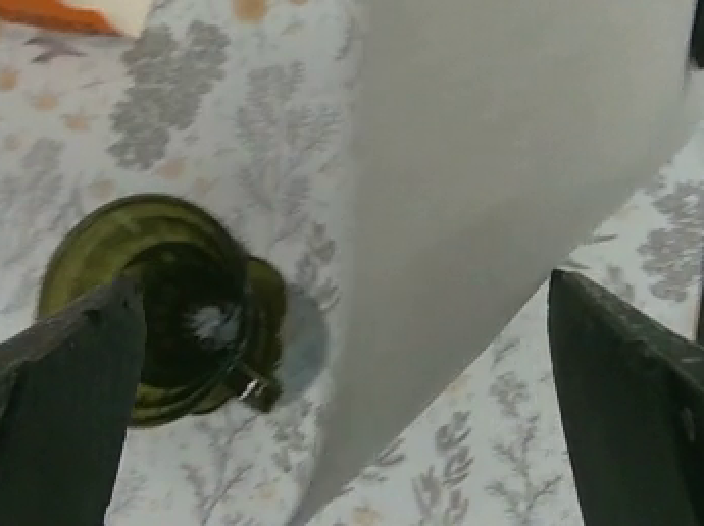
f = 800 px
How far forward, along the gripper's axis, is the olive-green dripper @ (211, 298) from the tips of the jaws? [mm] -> approximately 154 mm
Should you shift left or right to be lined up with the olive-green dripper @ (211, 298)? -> left
